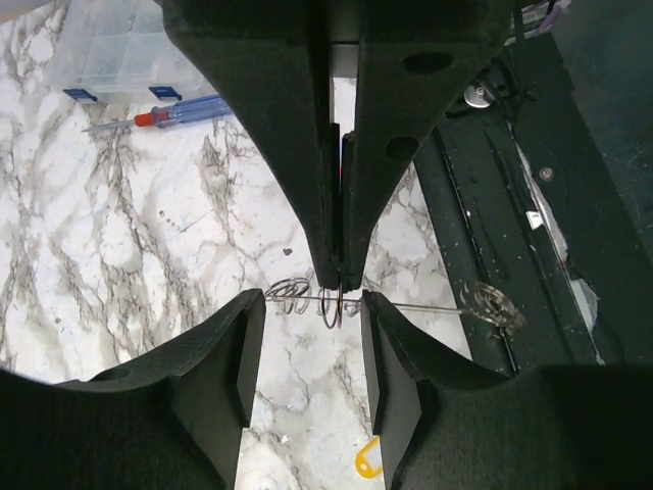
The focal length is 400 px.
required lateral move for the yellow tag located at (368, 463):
Right
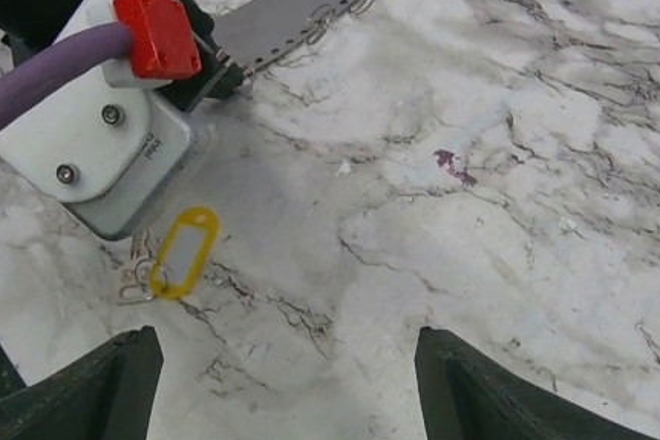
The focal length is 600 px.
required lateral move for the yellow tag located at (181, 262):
Left
